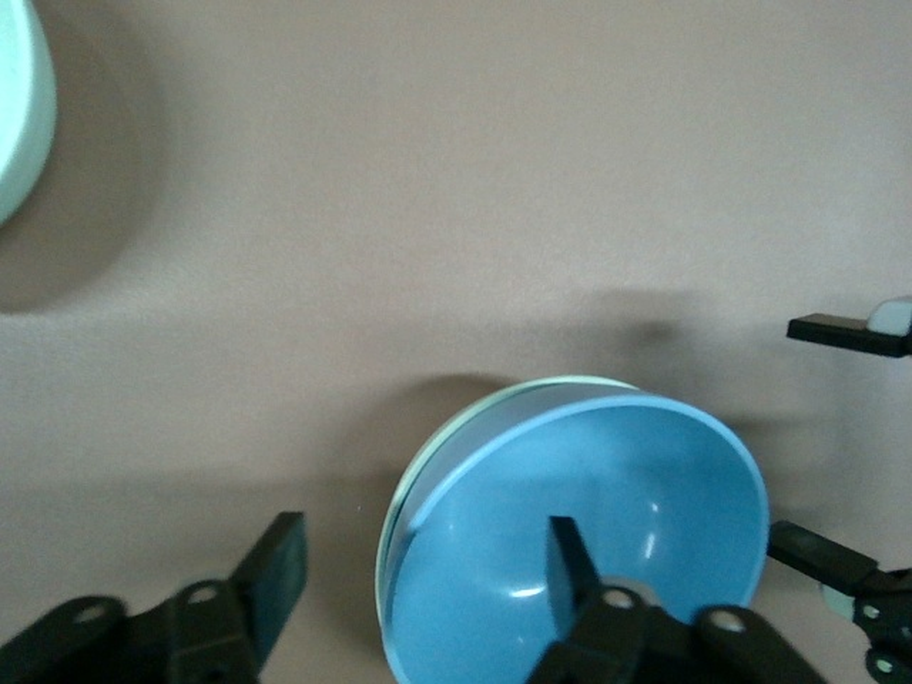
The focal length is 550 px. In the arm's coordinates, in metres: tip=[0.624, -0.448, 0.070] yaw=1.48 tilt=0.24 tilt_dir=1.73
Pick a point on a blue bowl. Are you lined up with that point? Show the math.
Blue bowl: at (641, 529)
Going straight down, the gripper lands at: (398, 491)
Gap right in the picture ≈ 0.094 m
Gap up in the picture ≈ -0.014 m
Picture right, in the arm's axes = (cos(yaw), sin(yaw)) = (cos(1.48), sin(1.48)) = (0.091, 0.996)
Picture up, in the arm's axes = (-sin(yaw), cos(yaw)) = (-0.996, 0.091)
Move = gap right · picture right + gap up · picture up = 0.094 · (0.091, 0.996) + (-0.014) · (-0.996, 0.091) = (0.022, 0.092) m
Goal = tip + move = (0.624, -0.448) + (0.022, 0.092) = (0.646, -0.356) m
Distance to move = √(0.022² + 0.092²) = 0.095 m
Lined up (within 0.02 m)? 0.095 ≥ 0.02, so no
